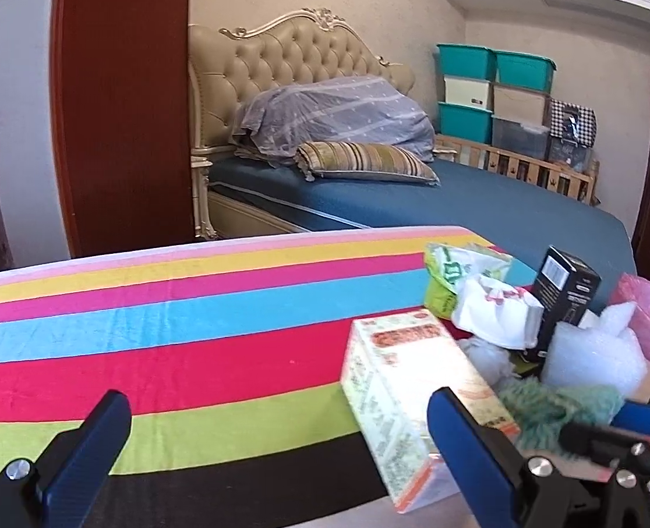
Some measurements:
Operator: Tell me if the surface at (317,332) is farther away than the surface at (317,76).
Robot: no
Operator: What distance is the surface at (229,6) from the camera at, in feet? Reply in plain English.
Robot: It's about 5.5 feet away.
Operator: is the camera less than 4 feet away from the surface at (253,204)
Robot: no
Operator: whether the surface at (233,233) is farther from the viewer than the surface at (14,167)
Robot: yes
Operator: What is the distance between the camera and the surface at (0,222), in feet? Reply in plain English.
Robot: It's about 3.3 feet away.
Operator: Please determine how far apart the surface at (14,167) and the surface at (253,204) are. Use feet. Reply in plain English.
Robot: Estimated: 3.5 feet.
